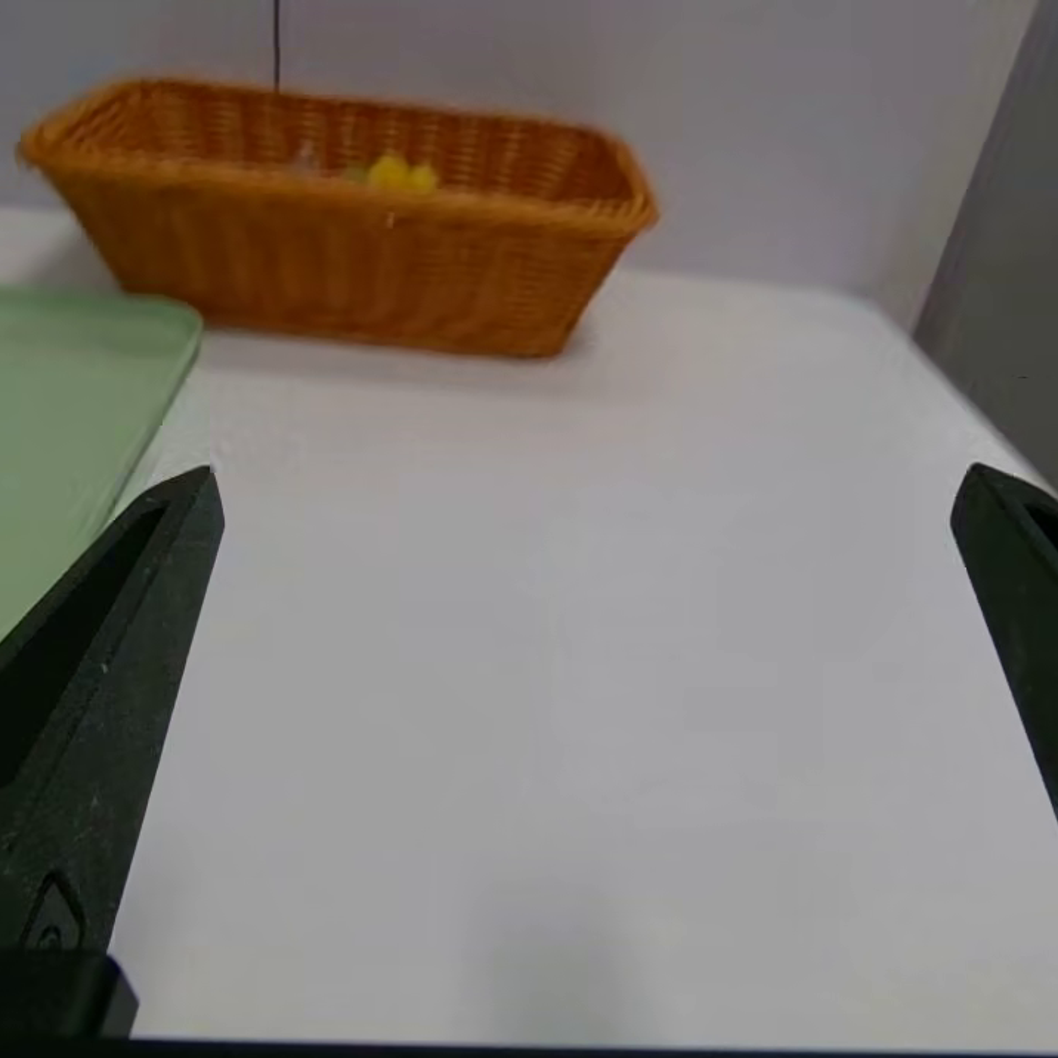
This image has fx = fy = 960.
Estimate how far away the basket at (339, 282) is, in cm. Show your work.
Actual size ≈ 25.3 cm
Edges: (55, 187), (622, 249)
Size in the image = √((622 - 55)² + (249 - 187)²) = 570 px
Depth = focal length · actual size / size in the image = 960 · 25.3 / 570 = 42.6 cm
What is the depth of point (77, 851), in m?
0.08
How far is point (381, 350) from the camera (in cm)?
48.0
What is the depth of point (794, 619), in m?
0.34
